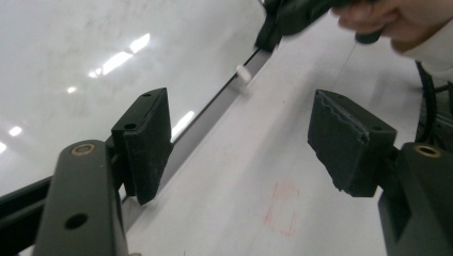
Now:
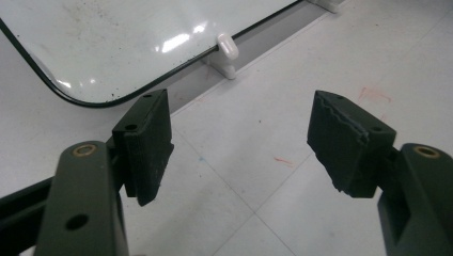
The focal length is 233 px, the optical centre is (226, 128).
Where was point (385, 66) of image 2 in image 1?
[293, 150]
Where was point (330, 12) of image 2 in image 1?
[242, 93]
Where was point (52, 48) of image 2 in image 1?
out of view
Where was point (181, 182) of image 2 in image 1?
out of view
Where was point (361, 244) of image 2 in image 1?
out of view
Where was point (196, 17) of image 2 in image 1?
hidden
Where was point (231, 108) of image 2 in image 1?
[156, 244]
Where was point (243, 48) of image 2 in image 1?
hidden
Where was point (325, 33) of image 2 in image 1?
[239, 122]
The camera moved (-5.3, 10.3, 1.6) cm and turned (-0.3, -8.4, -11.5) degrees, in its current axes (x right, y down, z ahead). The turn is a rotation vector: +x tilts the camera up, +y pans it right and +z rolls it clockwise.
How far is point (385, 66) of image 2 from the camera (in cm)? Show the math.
Same point in image 1: (293, 150)
Lens distortion: small
With the camera's turn undone = (293, 150) rotated by (0.3, 8.4, 11.5) degrees = (326, 167)
Parallax in y = 167 - 66 = 101 px
Pixels from centre = 167 - 128 = 39 px
Depth = (focal length * move down - pixels from centre * move ahead) / parallax = (233 * 10.3 - 39 * 1.6) / 101 = (2399.9 - 62.4) / 101 = 2337.5 / 101 = 23.1 cm
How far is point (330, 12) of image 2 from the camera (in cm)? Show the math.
Same point in image 1: (242, 93)
Lens distortion: small
With the camera's turn undone = (242, 93) rotated by (0.3, 8.4, 11.5) degrees = (284, 98)
Parallax in y = 98 - 12 = 86 px
Pixels from centre = 98 - 128 = -30 px
Depth = (focal length * move down - pixels from centre * move ahead) / parallax = (233 * 10.3 - (-30) * 1.6) / 86 = (2399.9 - (-48)) / 86 = 2447.9 / 86 = 28.5 cm
